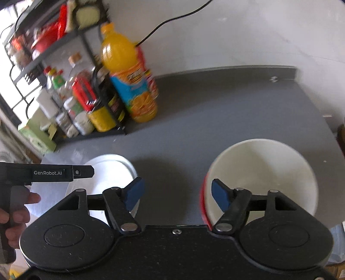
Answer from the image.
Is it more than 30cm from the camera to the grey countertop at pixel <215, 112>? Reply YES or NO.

YES

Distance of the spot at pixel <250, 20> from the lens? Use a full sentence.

Measured from the camera, the spot at pixel <250, 20> is 34cm away.

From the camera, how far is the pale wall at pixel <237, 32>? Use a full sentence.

The pale wall at pixel <237, 32> sits 38cm from the camera.

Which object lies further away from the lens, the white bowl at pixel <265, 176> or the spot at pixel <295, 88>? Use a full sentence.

Between the white bowl at pixel <265, 176> and the spot at pixel <295, 88>, the greater distance from the camera belongs to the spot at pixel <295, 88>.

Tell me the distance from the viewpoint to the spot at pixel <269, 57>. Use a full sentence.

In this image, the depth of the spot at pixel <269, 57> is roughly 42cm.

